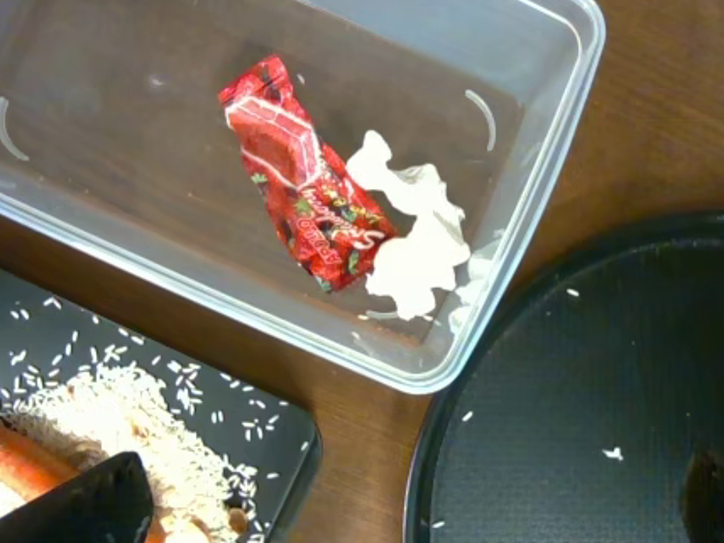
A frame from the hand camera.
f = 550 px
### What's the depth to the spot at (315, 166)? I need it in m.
About 0.317 m.

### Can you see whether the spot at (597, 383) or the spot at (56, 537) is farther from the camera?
The spot at (597, 383) is more distant.

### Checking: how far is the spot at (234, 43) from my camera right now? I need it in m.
0.337 m from the camera.

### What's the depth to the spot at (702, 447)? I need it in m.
The spot at (702, 447) sits about 0.300 m away.

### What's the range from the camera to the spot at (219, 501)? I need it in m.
Approximately 0.316 m.

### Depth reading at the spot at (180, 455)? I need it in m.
Close to 0.318 m.

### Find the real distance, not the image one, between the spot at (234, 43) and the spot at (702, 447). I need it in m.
Looks like 0.366 m.

